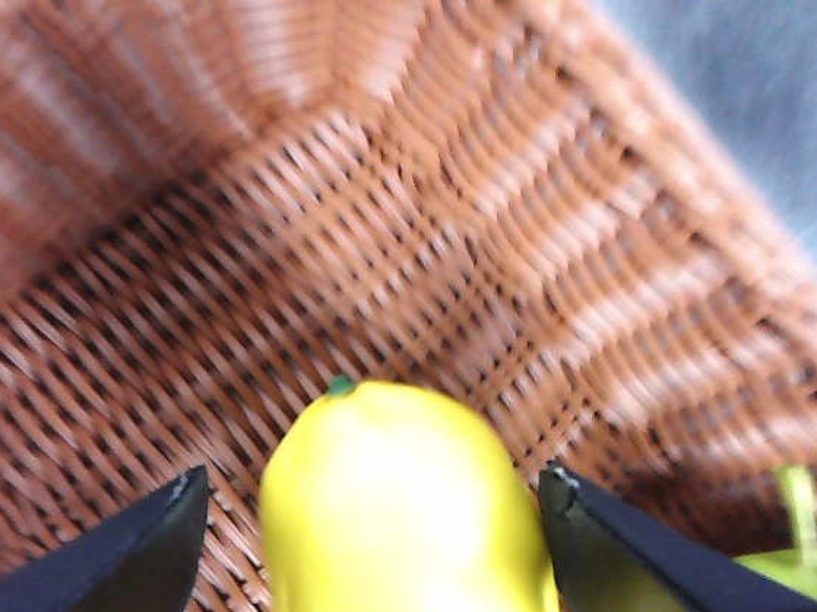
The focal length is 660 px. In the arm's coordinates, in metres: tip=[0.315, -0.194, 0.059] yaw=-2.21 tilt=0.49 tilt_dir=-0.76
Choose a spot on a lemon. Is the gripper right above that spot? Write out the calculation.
Lemon: pixel (402, 570)
Where the gripper would land: (376, 485)
Offset right in the image: about 0.003 m
Offset up in the image: about -0.013 m
Image right, in the arm's axes = (cos(yaw), sin(yaw)) = (cos(-2.21), sin(-2.21)) = (-0.597, -0.803)
Image up, in the arm's axes = (-sin(yaw), cos(yaw)) = (0.803, -0.597)
Move = offset right * image right + offset up * image up = 0.003 * (-0.597, -0.803) + (-0.013) * (0.803, -0.597) = (-0.012, 0.005) m
Target = tip + move = (0.315, -0.194) + (-0.012, 0.005) = (0.303, -0.189) m
Length of the move = sqrt((-0.012)^2 + 0.005^2) = 0.013 m
Lined up (within 0.02 m)? 0.013 < 0.02, so yes
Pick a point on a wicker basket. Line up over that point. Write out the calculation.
Wicker basket: pixel (512, 249)
Where the gripper would land: (376, 485)
Offset right in the image: about 0.037 m
Offset up in the image: about 0.057 m
Image right, in the arm's axes = (cos(yaw), sin(yaw)) = (cos(-2.21), sin(-2.21)) = (-0.597, -0.803)
Image up, in the arm's axes = (-sin(yaw), cos(yaw)) = (0.803, -0.597)
Move = offset right * image right + offset up * image up = 0.037 * (-0.597, -0.803) + 0.057 * (0.803, -0.597) = (0.024, -0.064) m
Target = tip + move = (0.315, -0.194) + (0.024, -0.064) = (0.339, -0.258) m
Length of the move = sqrt(0.024^2 + (-0.064)^2) = 0.068 m
Lined up already (within 0.02 m)? 0.068 >= 0.02, so no
